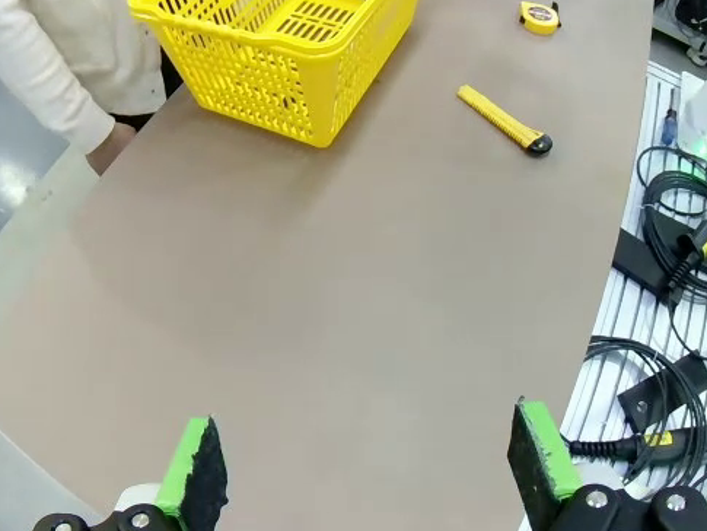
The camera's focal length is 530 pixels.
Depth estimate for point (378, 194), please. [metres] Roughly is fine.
Around 0.59 metres
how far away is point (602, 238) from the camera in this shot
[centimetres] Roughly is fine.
Around 56 centimetres
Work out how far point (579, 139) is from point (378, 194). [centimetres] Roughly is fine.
Around 28 centimetres
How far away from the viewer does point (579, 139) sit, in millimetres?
Around 626 millimetres
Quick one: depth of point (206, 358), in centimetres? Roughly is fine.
Around 50 centimetres
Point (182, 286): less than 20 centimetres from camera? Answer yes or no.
No
